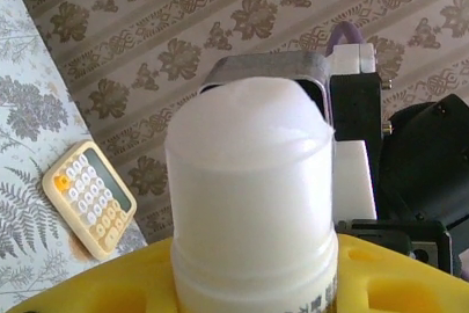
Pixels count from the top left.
The arm must reach the white plastic glue-stick tube @ (248, 145), starting from the pale yellow calculator @ (82, 186); which direction across the image is that, right or left?
Right
In a frame centered on the white plastic glue-stick tube @ (248, 145) with image x pointing right, is the x coordinate of the pale yellow calculator @ (82, 186) positive or negative?
Negative
